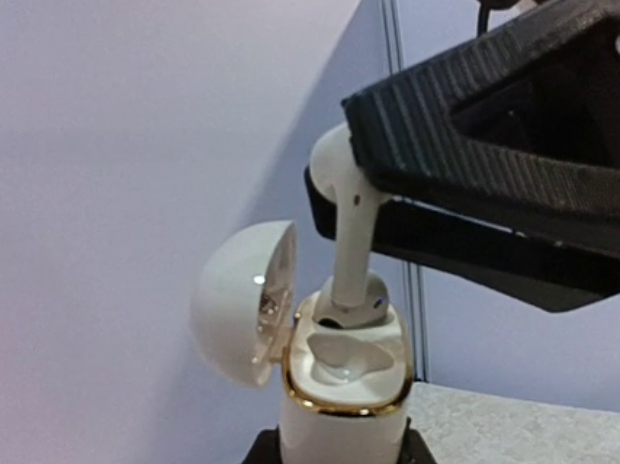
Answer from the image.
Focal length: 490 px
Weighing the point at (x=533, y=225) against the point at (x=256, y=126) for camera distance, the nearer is the point at (x=533, y=225).
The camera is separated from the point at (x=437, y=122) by 0.074m.
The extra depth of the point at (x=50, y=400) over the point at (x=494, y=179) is 0.474m.
